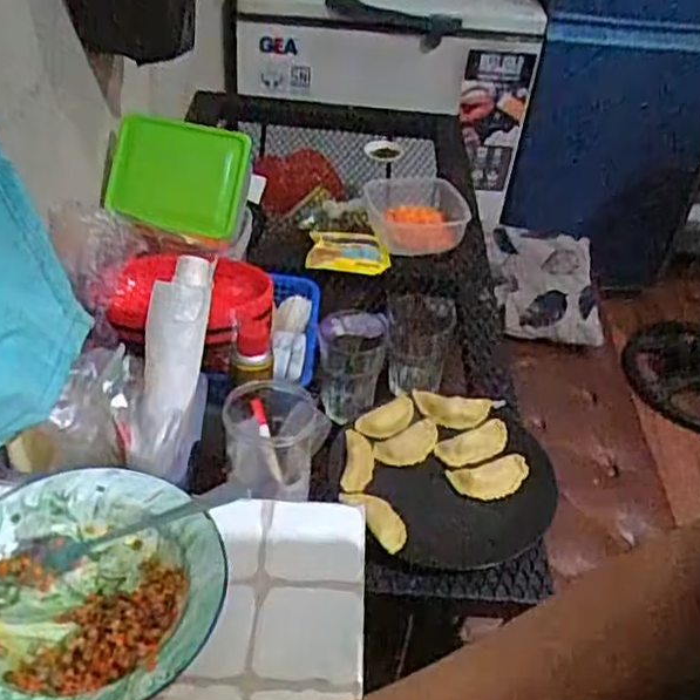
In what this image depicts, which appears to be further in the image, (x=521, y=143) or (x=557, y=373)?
(x=521, y=143)

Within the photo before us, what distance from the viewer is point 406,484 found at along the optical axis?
2.944ft

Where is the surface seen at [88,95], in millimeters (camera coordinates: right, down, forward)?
(-331, -322, 982)

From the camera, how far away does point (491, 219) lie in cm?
239.0

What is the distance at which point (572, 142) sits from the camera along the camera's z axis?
2.283 metres

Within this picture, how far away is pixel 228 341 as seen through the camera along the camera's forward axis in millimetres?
912

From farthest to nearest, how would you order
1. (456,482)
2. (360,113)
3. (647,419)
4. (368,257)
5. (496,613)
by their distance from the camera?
(647,419) > (360,113) > (368,257) > (456,482) > (496,613)

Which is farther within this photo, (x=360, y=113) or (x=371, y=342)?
(x=360, y=113)

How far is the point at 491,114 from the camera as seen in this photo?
6.704 ft

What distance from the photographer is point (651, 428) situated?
6.103 feet

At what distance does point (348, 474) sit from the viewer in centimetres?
89.3

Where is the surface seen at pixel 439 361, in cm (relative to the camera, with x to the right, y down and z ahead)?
(11.6, 1.5, 100.4)

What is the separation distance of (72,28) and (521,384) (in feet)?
3.075

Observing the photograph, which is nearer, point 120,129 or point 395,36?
point 120,129

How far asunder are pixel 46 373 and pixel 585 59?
1.781 m

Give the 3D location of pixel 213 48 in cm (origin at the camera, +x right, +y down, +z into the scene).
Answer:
(-27.7, -61.4, 158.0)

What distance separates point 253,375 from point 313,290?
0.905 feet

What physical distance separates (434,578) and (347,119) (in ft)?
3.514

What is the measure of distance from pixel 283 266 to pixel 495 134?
3.211ft

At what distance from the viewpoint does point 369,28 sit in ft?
6.250

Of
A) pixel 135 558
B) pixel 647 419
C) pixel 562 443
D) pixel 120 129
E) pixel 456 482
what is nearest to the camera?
pixel 135 558

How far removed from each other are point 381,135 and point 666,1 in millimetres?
882

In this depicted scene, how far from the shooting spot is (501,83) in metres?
2.009
